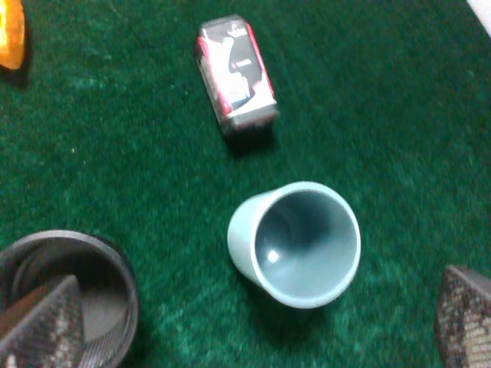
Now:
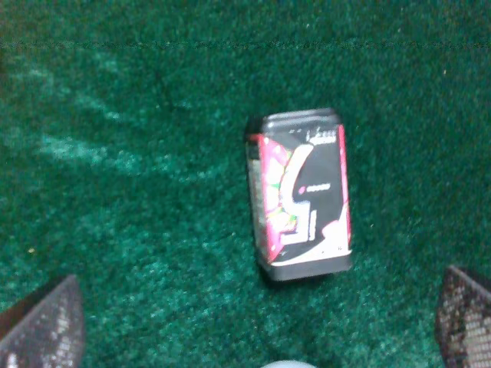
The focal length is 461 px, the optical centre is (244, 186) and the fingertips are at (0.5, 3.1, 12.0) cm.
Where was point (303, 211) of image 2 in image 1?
[238, 78]
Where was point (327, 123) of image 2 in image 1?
[238, 23]
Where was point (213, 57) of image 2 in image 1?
[163, 11]
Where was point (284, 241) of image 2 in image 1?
[231, 99]
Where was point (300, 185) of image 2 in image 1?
[231, 62]
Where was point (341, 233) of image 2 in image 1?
[265, 89]
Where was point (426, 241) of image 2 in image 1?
[335, 107]
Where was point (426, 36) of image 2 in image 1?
out of view
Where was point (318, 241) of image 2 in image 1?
[252, 95]
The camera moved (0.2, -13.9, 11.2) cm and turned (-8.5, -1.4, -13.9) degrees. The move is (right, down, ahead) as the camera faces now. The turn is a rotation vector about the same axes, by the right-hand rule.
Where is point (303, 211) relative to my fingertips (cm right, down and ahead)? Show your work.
Same point in image 1: (238, 78)
Lens distortion: small
Corrected for the turn = (238, 78) rotated by (8.5, 1.4, 13.9) degrees = (285, 7)
Disparity in y = 7 - 211 = -204 px
Pixels from centre = 7 - 186 = -179 px
Depth = (focal length · move down - pixels from centre · move ahead) / disparity = (461 · (-13.9) - (-179) · 11.2) / (-204) = (-6407.9 - (-2004.8)) / (-204) = -4403.1 / (-204) = 21.6 cm
Right of the camera = (x - centre x) · depth / focal length = (303 - 244) · 21.6 / 461 = 2.8 cm
Down from the camera = (y - centre y) · depth / focal length = (211 - 186) · 21.6 / 461 = 1.2 cm
Offset = (right, down, depth) - fingertips = (2.8, 1.2, 21.6) - (0.5, 3.1, 12.0) = (2.3, -1.9, 9.6) cm
Between the fingers? no
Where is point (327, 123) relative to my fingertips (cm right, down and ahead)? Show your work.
Same point in image 1: (238, 23)
Lens distortion: small
Corrected for the turn = (238, 23) rotated by (8.5, 1.4, 13.9) degrees = (300, -53)
Disparity in y = -53 - 123 = -176 px
Pixels from centre = -53 - 186 = -239 px
Depth = (focal length · move down - pixels from centre · move ahead) / disparity = (461 · (-13.9) - (-239) · 11.2) / (-176) = (-6407.9 - (-2676.8)) / (-176) = -3731.1 / (-176) = 21.2 cm
Right of the camera = (x - centre x) · depth / focal length = (327 - 244) · 21.2 / 461 = 3.8 cm
Down from the camera = (y - centre y) · depth / focal length = (123 - 186) · 21.2 / 461 = -2.9 cm
Offset = (right, down, depth) - fingertips = (3.8, -2.9, 21.2) - (0.5, 3.1, 12.0) = (3.3, -6.0, 9.2) cm
Between the fingers? no
